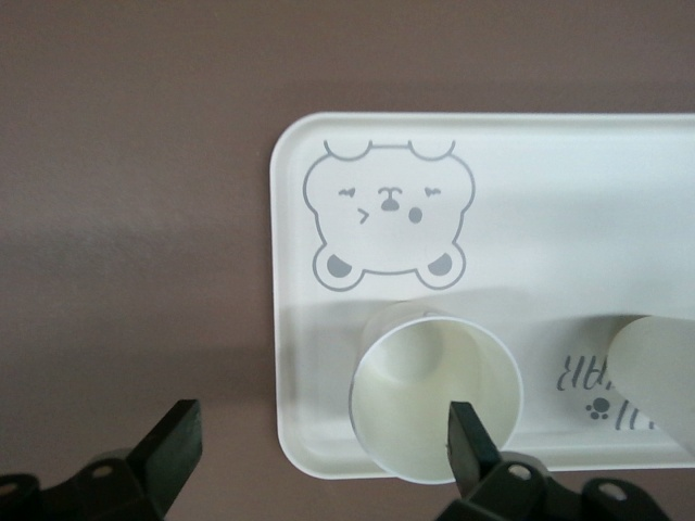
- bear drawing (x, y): 387,214
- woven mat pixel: not found
